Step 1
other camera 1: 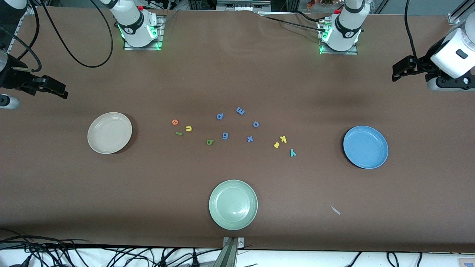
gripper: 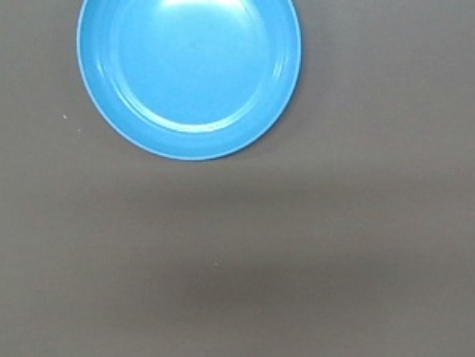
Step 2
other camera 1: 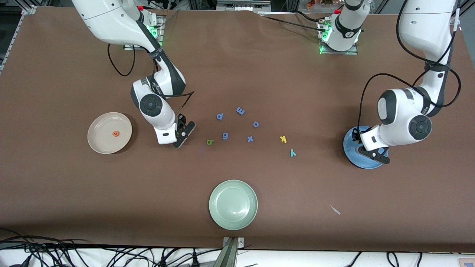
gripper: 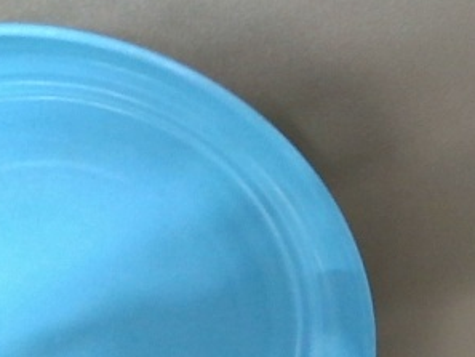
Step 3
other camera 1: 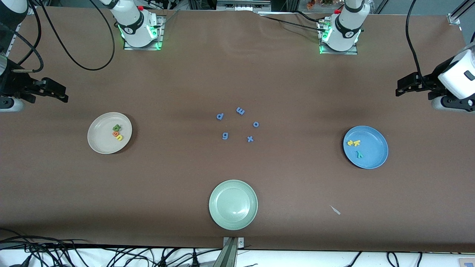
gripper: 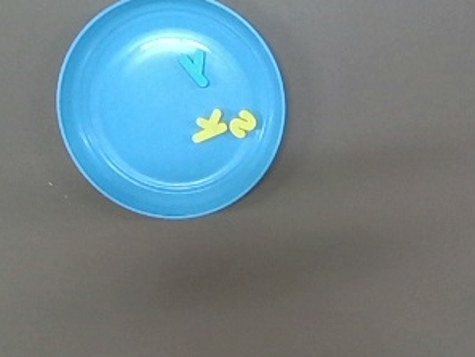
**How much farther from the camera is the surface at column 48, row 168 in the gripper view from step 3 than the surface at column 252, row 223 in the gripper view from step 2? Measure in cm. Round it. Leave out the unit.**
39

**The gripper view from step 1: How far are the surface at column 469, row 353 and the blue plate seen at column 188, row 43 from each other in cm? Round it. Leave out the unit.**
41

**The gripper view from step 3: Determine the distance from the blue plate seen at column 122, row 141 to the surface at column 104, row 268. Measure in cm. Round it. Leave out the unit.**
13

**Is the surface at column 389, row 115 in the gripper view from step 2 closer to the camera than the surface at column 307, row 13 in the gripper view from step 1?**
yes

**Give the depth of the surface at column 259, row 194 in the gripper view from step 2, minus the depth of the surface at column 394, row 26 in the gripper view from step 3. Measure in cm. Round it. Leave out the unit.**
-36

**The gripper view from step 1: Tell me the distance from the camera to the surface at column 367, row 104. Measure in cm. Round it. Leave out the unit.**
57

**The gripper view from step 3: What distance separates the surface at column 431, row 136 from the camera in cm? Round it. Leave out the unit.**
57

